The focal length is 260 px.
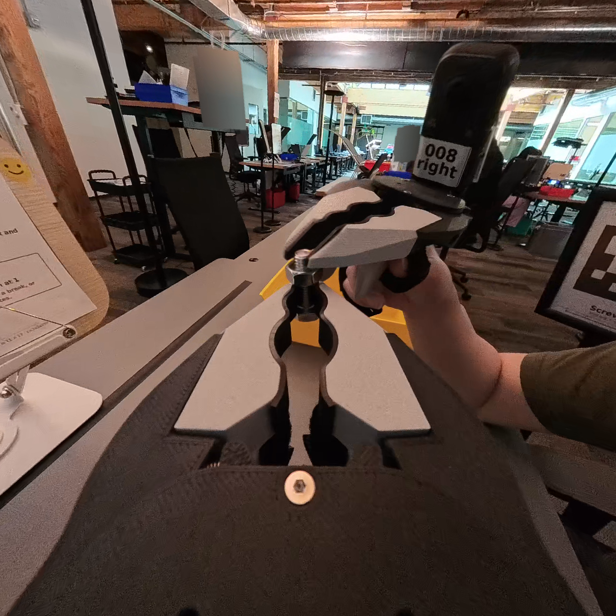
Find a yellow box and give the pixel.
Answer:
[390,321]

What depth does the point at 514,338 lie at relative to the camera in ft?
5.905

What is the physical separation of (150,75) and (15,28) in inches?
37.48

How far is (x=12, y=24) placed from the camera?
174.0 centimetres

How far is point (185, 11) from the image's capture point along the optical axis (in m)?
4.945

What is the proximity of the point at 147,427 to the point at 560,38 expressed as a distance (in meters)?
6.922

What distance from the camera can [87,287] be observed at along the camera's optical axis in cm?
32.6

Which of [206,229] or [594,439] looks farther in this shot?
[206,229]

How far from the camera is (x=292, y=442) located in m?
0.346

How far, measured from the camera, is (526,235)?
4252mm

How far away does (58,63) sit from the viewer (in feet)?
11.370

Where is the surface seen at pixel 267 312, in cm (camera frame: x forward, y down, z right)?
(10.8, 0.2, -1.7)

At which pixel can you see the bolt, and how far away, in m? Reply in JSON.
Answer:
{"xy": [303, 293], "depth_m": 0.130}

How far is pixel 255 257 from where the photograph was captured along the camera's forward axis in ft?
3.147

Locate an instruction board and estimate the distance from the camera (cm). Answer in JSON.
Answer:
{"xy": [30, 283], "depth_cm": 27.6}

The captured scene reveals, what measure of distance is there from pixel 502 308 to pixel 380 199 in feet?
8.305

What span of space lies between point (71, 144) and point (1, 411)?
5.225 m

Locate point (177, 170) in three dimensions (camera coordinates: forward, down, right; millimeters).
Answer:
(885, -470, -448)

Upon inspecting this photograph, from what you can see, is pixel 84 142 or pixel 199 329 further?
pixel 84 142

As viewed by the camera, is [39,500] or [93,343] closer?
[39,500]
